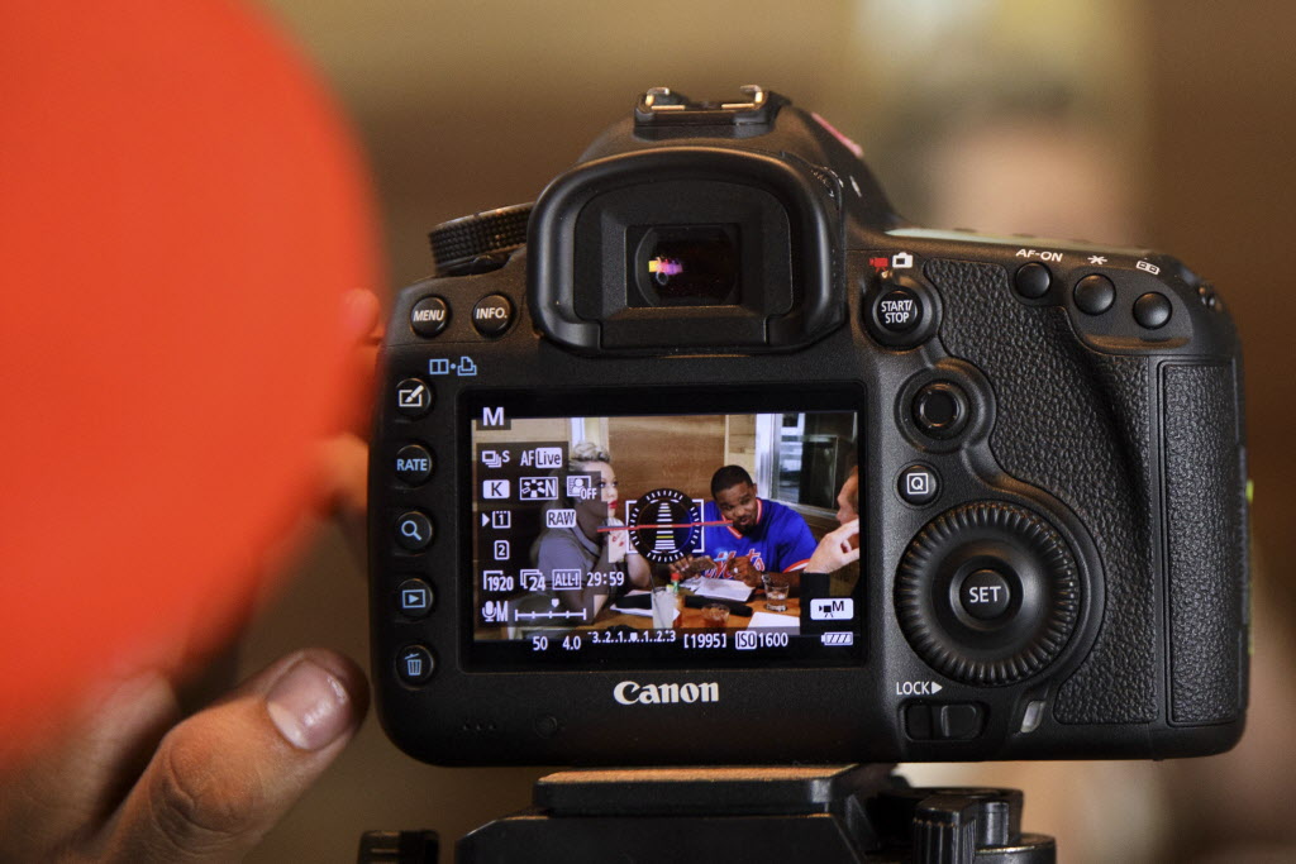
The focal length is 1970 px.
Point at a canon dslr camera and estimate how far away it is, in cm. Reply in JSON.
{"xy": [810, 411], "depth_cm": 34.3}
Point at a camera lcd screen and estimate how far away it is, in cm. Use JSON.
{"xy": [660, 533], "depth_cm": 34.3}
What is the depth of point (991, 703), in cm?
34.2
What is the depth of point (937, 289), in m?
0.35
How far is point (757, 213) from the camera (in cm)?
34.7
